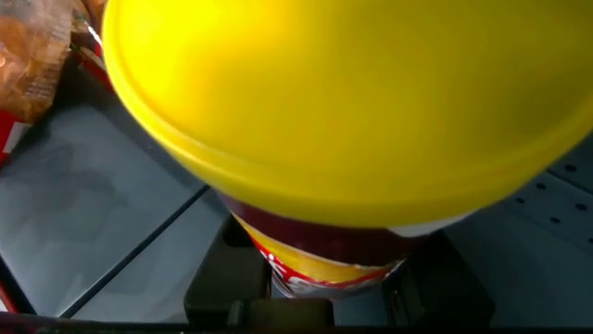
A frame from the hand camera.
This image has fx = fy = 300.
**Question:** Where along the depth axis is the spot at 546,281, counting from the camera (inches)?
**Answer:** About 8.6 in

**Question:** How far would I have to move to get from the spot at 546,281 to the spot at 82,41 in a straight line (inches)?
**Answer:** About 17.6 in

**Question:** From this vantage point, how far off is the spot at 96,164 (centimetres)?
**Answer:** About 28.6 cm

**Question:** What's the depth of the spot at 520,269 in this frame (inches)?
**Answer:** About 8.8 in

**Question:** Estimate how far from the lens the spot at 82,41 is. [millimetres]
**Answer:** About 301 mm

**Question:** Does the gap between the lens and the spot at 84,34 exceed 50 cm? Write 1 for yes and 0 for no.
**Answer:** 0

